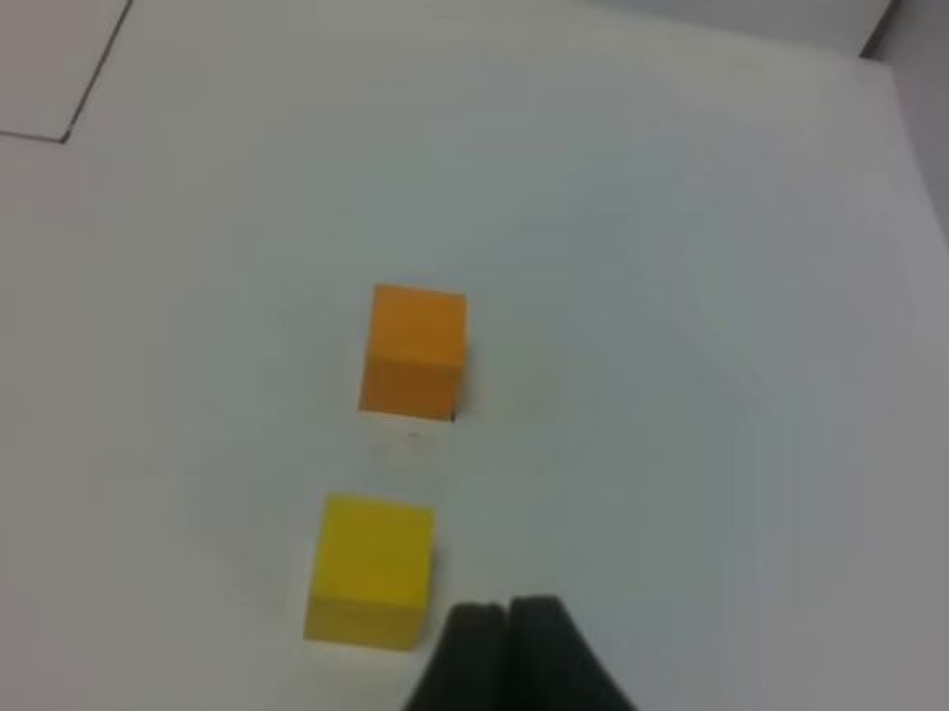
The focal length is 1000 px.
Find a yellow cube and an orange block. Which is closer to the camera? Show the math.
Yellow cube: pixel (367, 599), depth ~ 35.2 cm
Orange block: pixel (415, 354), depth ~ 41.6 cm
Compare the depths: 35.2 < 41.6
Closer to the camera: yellow cube
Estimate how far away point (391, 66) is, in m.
0.603
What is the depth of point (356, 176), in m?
0.538
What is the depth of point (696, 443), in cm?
47.0
